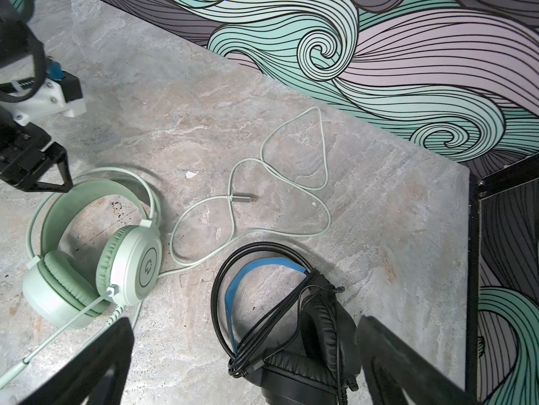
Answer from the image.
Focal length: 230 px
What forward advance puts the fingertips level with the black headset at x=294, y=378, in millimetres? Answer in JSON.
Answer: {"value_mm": 83}
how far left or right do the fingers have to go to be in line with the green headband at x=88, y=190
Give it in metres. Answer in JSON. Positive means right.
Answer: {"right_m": -0.259}
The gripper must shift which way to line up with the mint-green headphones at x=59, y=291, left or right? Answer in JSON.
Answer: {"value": "left"}
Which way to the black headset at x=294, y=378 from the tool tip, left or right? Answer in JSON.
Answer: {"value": "right"}
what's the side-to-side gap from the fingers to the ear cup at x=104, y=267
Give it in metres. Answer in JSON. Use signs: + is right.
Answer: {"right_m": -0.173}
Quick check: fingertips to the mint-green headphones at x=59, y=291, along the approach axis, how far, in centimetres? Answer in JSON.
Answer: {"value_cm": 13.8}
